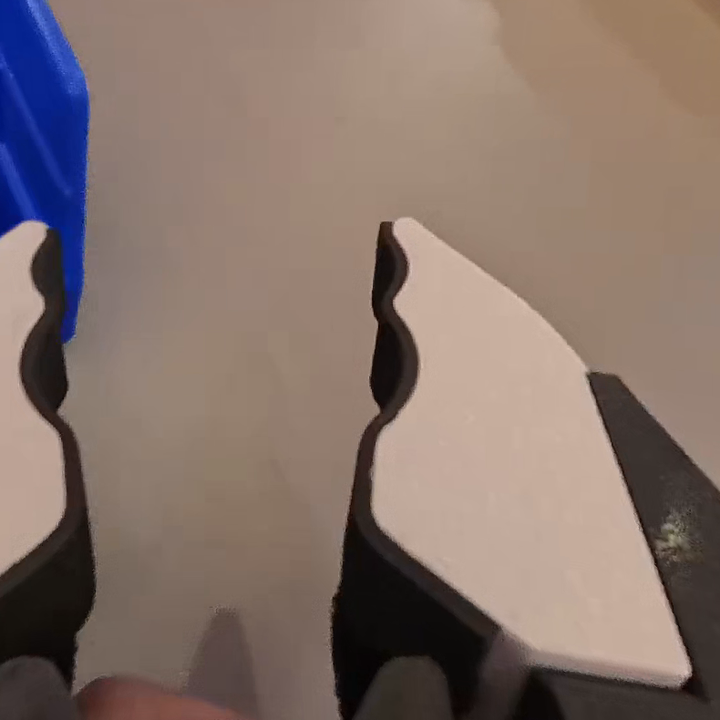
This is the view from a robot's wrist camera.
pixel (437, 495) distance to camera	79 mm
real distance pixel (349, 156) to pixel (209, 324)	106 mm
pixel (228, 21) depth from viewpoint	321 mm
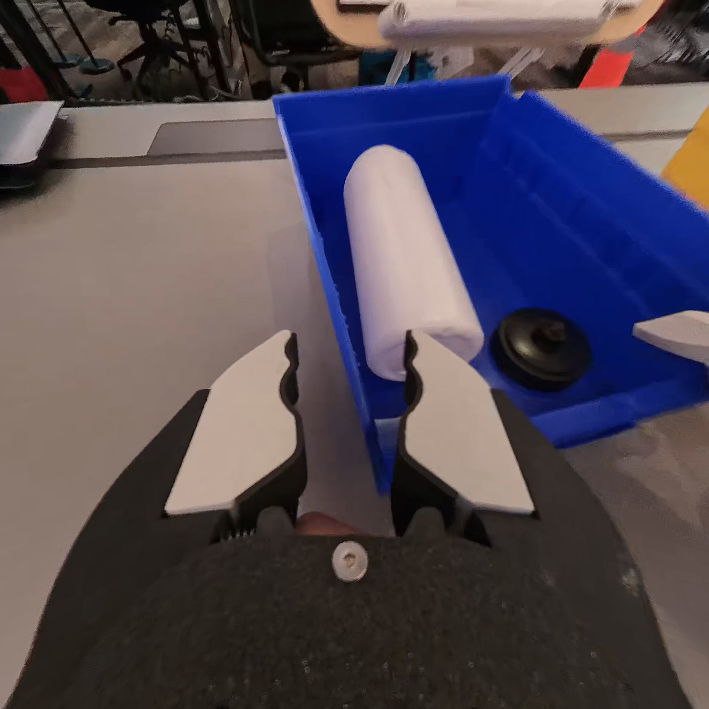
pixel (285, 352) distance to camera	109 mm
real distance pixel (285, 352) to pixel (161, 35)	3457 mm
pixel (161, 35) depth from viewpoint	2205 mm
